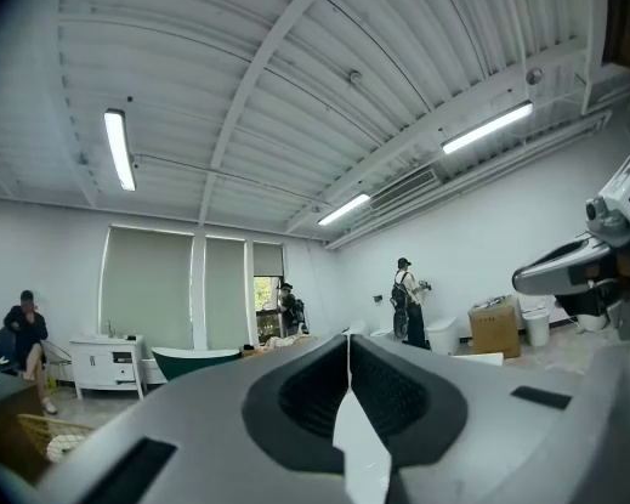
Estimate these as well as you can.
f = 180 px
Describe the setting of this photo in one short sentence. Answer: It is an indoor room with white walls, a white beamed ceiling and bathroom fixtures along the walls.
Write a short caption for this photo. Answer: Gripper's view of a bathroom fixture room
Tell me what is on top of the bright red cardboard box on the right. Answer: The cardboard box is brown, not red.
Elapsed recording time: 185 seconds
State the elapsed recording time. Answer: 185 seconds
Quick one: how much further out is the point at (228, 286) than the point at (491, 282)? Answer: Approximately 1.18 metres
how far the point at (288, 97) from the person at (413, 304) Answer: Approximately 2.86 metres
